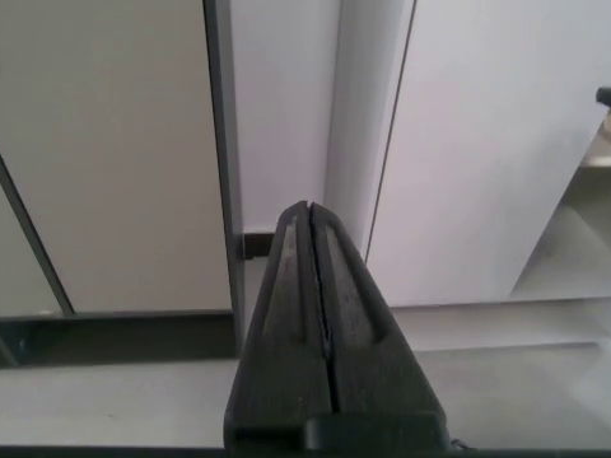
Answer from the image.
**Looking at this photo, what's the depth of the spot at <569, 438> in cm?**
59.1

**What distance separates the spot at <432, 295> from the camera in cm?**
58.0

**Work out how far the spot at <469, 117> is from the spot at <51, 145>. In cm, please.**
39.6

